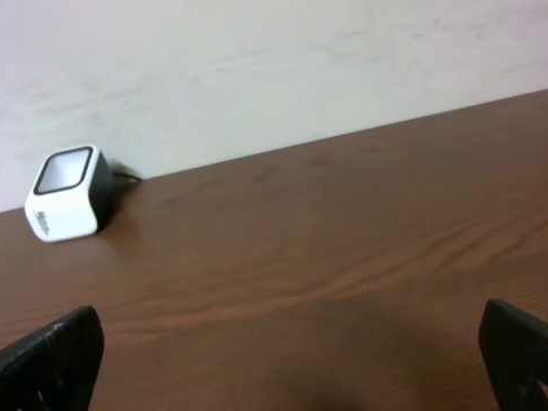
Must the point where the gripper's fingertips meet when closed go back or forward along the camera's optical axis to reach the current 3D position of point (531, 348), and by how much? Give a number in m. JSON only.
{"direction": "back", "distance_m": 0.019}

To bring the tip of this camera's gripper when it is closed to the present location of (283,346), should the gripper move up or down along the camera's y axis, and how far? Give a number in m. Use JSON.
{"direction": "down", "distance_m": 0.072}

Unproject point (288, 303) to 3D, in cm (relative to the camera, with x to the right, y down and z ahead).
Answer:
(1.2, 8.3, 31.6)

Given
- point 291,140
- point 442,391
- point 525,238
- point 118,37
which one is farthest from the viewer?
point 291,140

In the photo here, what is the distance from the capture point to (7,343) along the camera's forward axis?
0.352 meters

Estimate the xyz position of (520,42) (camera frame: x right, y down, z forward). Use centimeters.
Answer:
(36.6, -24.2, 53.3)

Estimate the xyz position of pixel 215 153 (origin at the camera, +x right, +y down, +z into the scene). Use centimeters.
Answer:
(-9.2, -8.2, 59.0)

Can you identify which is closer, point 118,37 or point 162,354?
point 162,354

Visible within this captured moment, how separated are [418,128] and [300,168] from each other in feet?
0.642

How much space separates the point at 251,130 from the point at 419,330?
15.63 inches

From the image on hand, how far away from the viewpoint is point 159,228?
469mm

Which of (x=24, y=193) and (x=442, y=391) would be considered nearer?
(x=442, y=391)

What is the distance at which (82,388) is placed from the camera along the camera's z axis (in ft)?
0.281

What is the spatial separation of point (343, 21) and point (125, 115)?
0.340 m

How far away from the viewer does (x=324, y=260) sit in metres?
0.351

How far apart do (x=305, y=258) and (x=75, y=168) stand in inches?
13.31

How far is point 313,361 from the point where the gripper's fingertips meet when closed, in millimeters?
187

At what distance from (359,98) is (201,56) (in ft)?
0.782

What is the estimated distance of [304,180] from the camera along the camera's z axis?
1.613 feet

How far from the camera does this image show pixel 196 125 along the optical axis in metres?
0.565

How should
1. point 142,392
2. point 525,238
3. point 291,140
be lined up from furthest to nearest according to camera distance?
point 291,140, point 525,238, point 142,392

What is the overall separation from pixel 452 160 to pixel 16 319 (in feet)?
1.706

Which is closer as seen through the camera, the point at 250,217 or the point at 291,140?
the point at 250,217

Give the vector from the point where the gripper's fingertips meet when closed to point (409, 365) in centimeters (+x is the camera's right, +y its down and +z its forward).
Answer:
(8.8, 7.3, 15.0)

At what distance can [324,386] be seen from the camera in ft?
0.807

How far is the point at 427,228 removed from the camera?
1.173 ft

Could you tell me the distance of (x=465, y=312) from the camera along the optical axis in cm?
26.9
